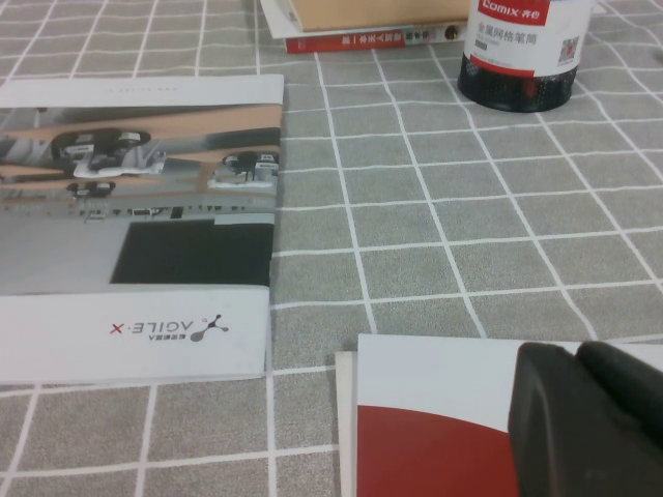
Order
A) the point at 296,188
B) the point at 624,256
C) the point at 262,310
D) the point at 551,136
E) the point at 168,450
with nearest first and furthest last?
the point at 168,450 < the point at 262,310 < the point at 624,256 < the point at 296,188 < the point at 551,136

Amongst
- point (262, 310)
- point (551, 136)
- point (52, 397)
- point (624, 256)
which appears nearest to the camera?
point (52, 397)

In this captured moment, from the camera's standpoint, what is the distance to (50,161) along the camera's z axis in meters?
0.40

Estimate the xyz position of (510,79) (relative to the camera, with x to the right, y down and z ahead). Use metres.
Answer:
(0.126, -0.121, 0.430)

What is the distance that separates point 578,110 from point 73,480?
38.7 centimetres

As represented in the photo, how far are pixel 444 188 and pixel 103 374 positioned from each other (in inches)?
8.49

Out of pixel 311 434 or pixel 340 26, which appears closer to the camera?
pixel 311 434

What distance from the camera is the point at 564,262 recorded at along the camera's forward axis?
1.064 ft

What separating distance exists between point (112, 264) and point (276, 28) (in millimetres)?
277

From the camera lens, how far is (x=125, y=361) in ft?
0.91

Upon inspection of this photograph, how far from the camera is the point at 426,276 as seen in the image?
31.7cm

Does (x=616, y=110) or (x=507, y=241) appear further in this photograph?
(x=616, y=110)

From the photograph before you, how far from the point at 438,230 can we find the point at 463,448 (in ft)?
0.45

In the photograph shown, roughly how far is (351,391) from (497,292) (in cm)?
9.5

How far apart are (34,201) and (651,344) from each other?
1.086 ft

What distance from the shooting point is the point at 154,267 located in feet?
1.05

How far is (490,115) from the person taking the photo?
439 mm

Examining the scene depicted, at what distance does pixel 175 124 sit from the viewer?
43.1 centimetres

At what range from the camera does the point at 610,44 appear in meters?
0.53

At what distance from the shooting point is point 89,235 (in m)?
0.34

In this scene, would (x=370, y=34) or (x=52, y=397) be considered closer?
(x=52, y=397)

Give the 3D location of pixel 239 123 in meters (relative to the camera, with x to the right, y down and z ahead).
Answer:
(-0.058, -0.091, 0.429)

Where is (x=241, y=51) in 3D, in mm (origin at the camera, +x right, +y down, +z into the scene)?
(-69, -170, 522)
